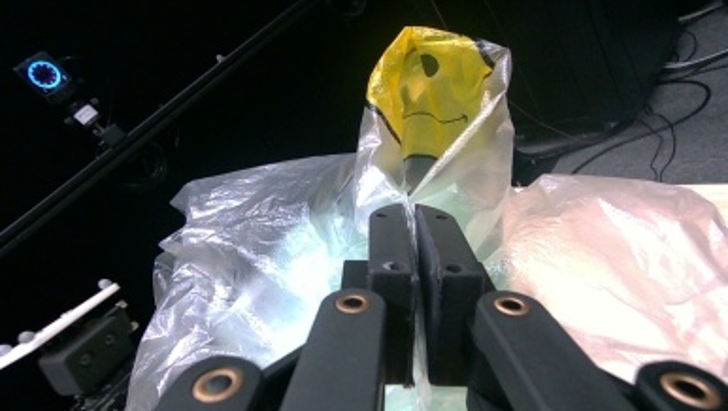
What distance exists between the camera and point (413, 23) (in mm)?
1426

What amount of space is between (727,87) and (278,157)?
1.523 meters

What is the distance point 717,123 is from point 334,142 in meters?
1.220

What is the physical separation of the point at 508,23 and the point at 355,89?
57.2 cm

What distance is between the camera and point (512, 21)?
4.472ft

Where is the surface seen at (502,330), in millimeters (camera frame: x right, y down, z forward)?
(22, 20, 66)

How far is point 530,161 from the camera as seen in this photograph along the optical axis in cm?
162.6

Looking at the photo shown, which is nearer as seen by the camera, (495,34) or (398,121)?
(398,121)

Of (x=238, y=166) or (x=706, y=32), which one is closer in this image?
(x=238, y=166)

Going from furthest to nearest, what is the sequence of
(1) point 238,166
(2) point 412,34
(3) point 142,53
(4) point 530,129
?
(4) point 530,129
(1) point 238,166
(3) point 142,53
(2) point 412,34

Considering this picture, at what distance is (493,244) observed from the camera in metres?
0.165

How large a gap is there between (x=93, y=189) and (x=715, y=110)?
1837 millimetres

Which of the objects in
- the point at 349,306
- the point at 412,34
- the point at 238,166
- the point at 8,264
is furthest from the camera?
the point at 238,166

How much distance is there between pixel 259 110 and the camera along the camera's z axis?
3.669 ft

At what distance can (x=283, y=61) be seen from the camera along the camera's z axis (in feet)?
3.757

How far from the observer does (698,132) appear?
1307mm

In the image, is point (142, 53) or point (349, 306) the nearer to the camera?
point (349, 306)

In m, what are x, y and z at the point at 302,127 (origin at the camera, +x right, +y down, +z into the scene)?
(-0.179, -0.230, 1.208)

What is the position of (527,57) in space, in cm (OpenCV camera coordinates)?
(57.5, -52.2, 143.6)

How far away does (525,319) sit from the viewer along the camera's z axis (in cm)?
6.9

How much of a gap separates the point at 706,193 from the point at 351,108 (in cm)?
103.2

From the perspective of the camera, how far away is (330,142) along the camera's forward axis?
1.266 m

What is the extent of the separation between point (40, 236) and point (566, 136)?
1.672 metres
